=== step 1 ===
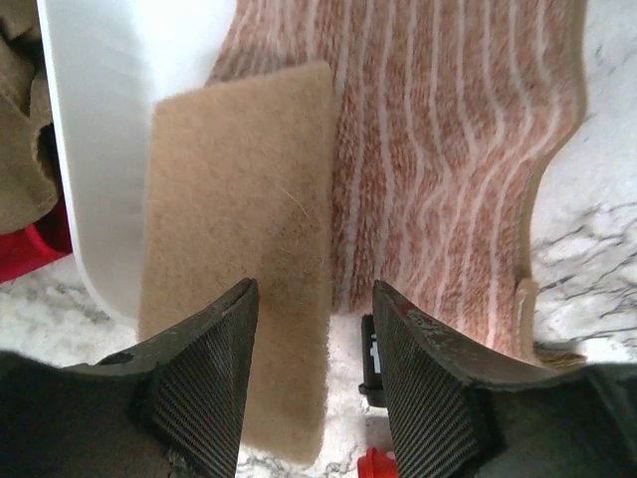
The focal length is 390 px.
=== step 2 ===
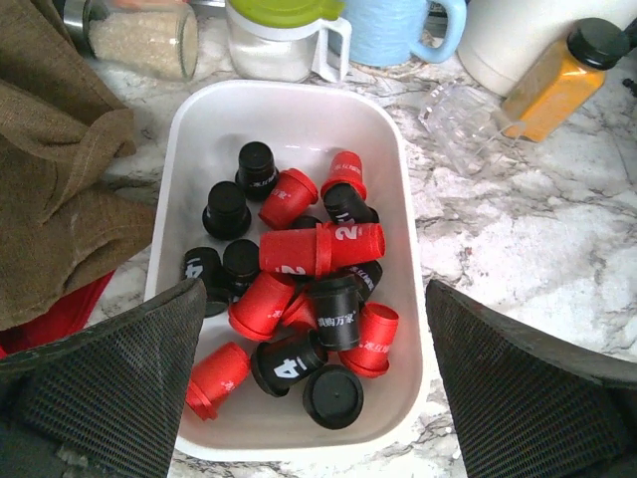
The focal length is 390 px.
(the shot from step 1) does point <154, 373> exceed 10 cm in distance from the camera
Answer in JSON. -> {"value": false}
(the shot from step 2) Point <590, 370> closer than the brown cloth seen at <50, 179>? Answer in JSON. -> {"value": true}
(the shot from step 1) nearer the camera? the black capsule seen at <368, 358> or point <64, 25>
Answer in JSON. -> {"value": "black capsule seen at <368, 358>"}
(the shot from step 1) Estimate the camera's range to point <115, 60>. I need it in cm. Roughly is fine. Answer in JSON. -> {"value_cm": 25}
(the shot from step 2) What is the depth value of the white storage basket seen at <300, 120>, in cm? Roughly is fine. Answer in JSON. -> {"value_cm": 31}
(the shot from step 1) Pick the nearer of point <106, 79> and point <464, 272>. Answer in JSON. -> {"value": "point <464, 272>"}
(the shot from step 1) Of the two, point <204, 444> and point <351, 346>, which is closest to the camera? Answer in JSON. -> {"value": "point <204, 444>"}
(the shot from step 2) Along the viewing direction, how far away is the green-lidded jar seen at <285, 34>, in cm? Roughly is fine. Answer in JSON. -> {"value_cm": 30}
